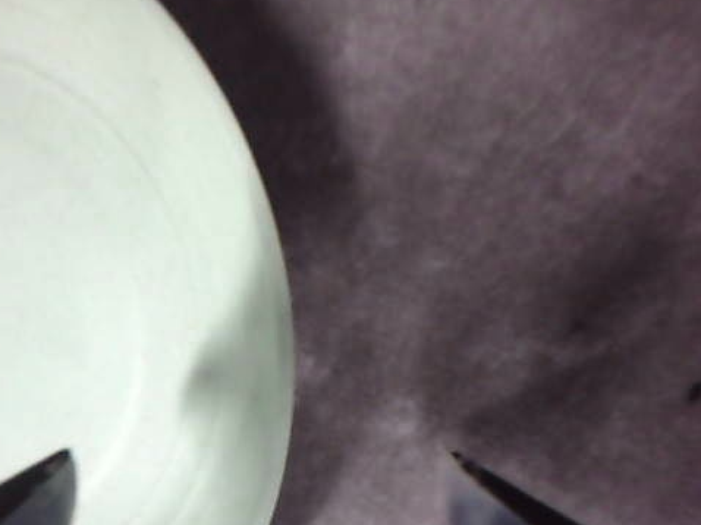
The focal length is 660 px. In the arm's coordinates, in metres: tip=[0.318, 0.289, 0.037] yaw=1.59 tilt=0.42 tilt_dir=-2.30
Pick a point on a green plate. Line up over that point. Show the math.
Green plate: at (273, 358)
Where the gripper would land: (274, 462)
Error right in the image ≈ -0.002 m
Error up in the image ≈ 0.021 m
Image right, in the arm's axes = (cos(yaw), sin(yaw)) = (cos(1.59), sin(1.59)) = (-0.019, 1.000)
Image up, in the arm's axes = (-sin(yaw), cos(yaw)) = (-1.000, -0.019)
Move = error right * image right + error up * image up = -0.002 * (-0.019, 1.000) + 0.021 * (-1.000, -0.019) = (-0.021, -0.002) m
New position = tip + move = (0.318, 0.289) + (-0.021, -0.002) = (0.297, 0.287) m
Length of the move = sqrt((-0.021)^2 + (-0.002)^2) = 0.021 m
Lined up already (within 0.02 m)? 0.021 >= 0.02, so no
